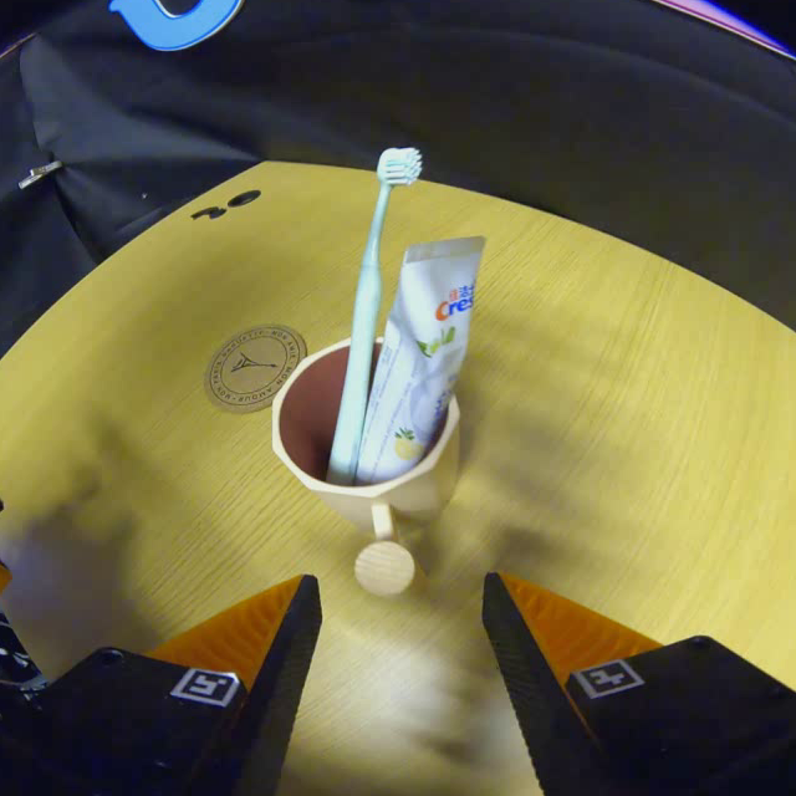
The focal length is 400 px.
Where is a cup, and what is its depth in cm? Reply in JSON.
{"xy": [404, 500], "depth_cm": 15.2}
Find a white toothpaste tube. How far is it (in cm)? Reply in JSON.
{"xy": [432, 311], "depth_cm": 11.5}
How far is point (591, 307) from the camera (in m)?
0.29
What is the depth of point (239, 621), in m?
0.10
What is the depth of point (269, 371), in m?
0.31
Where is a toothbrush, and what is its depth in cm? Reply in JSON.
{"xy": [348, 425], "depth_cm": 16.2}
